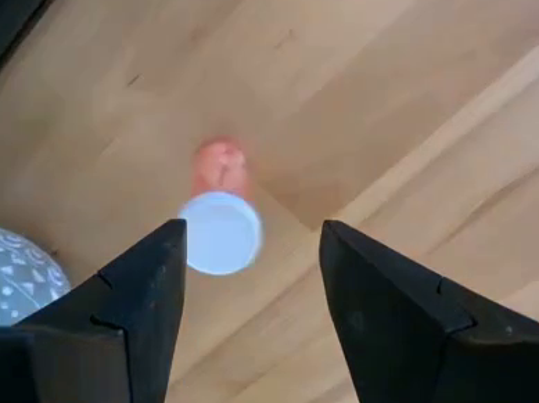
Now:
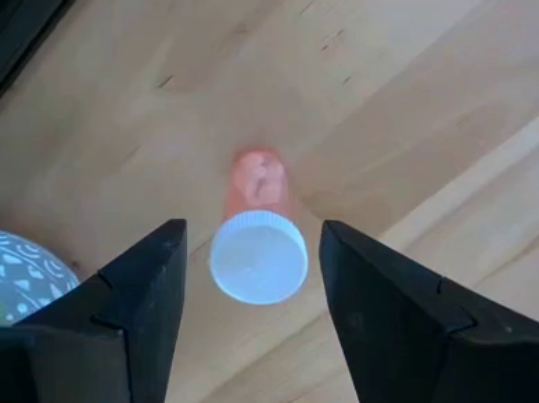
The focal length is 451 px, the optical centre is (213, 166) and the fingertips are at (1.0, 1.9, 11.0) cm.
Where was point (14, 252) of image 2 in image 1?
out of view
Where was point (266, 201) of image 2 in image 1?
[229, 186]
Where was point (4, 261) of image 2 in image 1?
out of view
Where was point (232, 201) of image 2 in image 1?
[198, 187]
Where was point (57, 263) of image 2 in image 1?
[38, 252]
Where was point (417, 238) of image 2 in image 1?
[371, 215]
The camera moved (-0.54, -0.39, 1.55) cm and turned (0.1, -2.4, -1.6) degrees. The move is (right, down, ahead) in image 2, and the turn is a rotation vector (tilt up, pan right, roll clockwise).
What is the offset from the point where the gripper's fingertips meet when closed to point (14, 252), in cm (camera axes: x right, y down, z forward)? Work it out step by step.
Same point in image 1: out of view, so can't triangulate
Estimated depth ~ 16.5 cm
Right of the camera = (x - centre x) * depth / focal length = (14 - 213) * 16.5 / 451 = -7.3 cm
Down from the camera = (y - centre y) * depth / focal length = (252 - 166) * 16.5 / 451 = 3.1 cm
Offset = (right, down, depth) - fingertips = (-7.3, 3.1, 16.5) - (1.0, 1.9, 11.0) = (-8.3, 1.2, 5.5) cm
Would closing now pinch that exact spot? no
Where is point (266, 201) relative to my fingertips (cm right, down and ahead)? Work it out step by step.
Same point in image 1: (229, 186)
Lens distortion: small
Corrected for the turn = (229, 186) rotated by (-0.1, 2.4, 1.6) degrees = (247, 188)
Shift in x = 247 - 266 = -19 px
Pixels from centre = 247 - 213 = 34 px
Depth = (focal length * move right - pixels from centre * move ahead) / shift = (451 * (-0.54) - 34 * 1.55) / (-19) = (-243.54 - 52.7) / (-19) = -296.24 / (-19) = 15.6 cm
Right of the camera = (x - centre x) * depth / focal length = (266 - 213) * 15.6 / 451 = 1.8 cm
Down from the camera = (y - centre y) * depth / focal length = (201 - 166) * 15.6 / 451 = 1.2 cm
Offset = (right, down, depth) - fingertips = (1.8, 1.2, 15.6) - (1.0, 1.9, 11.0) = (0.8, -0.7, 4.6) cm
Would closing now pinch that exact spot? no
